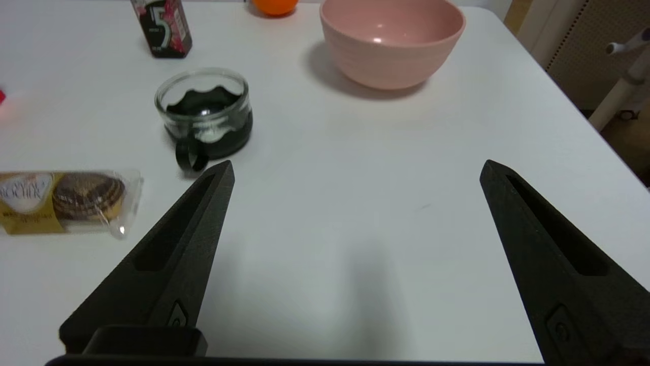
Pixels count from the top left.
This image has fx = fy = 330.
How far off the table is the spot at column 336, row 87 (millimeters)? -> 0 millimeters
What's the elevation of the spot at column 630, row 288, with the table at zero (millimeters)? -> 151 millimeters
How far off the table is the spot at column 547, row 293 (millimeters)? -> 140 millimeters
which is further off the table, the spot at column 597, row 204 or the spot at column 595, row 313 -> The spot at column 595, row 313
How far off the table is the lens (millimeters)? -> 215 millimeters
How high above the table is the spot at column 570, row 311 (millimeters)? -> 145 millimeters
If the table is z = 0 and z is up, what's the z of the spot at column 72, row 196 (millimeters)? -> 29 millimeters
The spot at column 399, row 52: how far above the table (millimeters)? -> 70 millimeters
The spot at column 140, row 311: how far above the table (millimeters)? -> 150 millimeters
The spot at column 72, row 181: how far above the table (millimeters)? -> 32 millimeters
